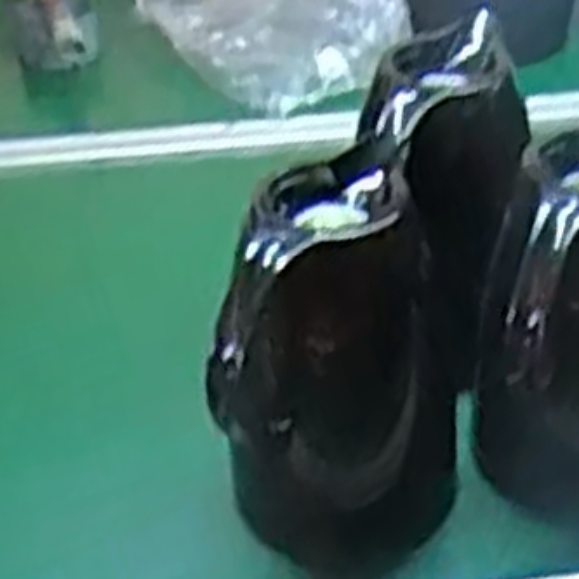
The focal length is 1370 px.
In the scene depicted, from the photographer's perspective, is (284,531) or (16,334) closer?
(284,531)

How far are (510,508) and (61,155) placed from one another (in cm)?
53.0

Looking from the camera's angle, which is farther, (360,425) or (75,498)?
(75,498)

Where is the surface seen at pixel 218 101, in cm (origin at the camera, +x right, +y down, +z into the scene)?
(-6.1, -16.2, 118.5)

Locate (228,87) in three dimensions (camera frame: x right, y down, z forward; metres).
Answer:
(-0.053, -0.175, 1.190)

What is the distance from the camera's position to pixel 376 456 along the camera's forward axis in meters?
0.757

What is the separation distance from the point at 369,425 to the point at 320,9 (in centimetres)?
57.1

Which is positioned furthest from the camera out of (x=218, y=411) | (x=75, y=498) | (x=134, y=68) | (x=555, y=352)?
(x=134, y=68)

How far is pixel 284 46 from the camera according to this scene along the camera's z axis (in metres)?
1.229

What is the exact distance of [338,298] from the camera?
2.422 ft

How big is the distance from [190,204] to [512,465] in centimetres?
39.7

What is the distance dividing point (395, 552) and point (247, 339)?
0.571 feet

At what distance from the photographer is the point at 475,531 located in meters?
0.785

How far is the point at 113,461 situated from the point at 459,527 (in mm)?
264

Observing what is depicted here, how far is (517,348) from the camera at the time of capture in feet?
2.235

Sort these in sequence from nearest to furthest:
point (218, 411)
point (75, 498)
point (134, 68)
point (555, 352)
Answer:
point (218, 411), point (555, 352), point (75, 498), point (134, 68)

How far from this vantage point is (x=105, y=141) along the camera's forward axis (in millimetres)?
1153

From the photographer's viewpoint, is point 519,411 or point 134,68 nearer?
point 519,411

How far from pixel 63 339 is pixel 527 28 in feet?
1.707

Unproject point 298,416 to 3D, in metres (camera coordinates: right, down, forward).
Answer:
(0.005, 0.066, 0.720)

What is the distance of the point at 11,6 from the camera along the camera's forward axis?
134.5cm

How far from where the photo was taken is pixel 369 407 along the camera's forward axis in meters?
0.757

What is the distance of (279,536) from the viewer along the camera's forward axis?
2.455 ft
